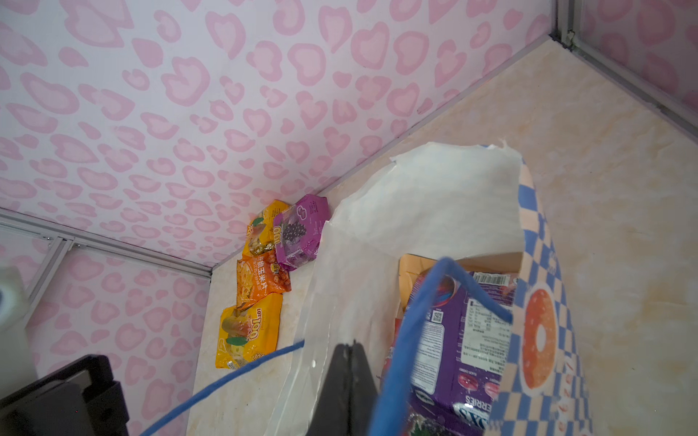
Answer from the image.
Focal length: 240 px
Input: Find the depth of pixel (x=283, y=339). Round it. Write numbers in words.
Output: fifty-seven centimetres
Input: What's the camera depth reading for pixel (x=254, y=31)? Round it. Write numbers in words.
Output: forty-one centimetres
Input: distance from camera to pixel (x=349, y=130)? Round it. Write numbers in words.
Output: fifty-eight centimetres
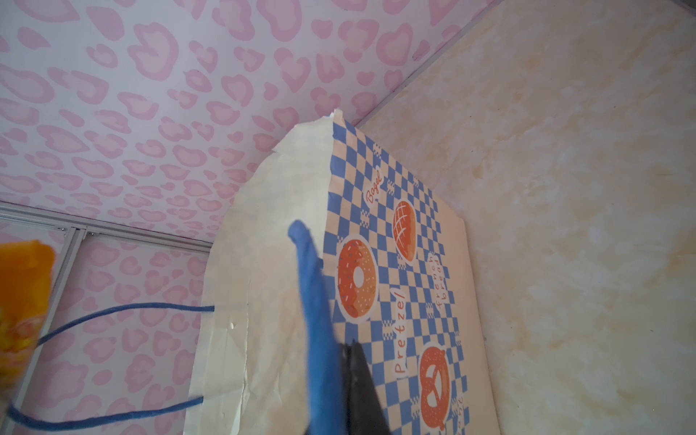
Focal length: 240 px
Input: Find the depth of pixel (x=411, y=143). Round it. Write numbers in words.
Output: forty-six centimetres
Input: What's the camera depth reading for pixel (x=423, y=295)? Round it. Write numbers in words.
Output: twenty-two centimetres
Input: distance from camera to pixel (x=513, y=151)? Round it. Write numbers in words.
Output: thirty-four centimetres
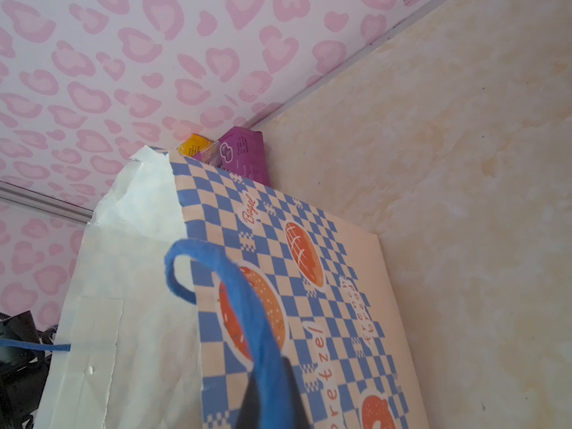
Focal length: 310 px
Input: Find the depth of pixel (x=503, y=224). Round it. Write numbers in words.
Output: thirty-one centimetres
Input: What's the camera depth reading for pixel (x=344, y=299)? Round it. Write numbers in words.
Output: twenty-five centimetres
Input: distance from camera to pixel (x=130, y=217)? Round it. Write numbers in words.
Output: twenty-nine centimetres
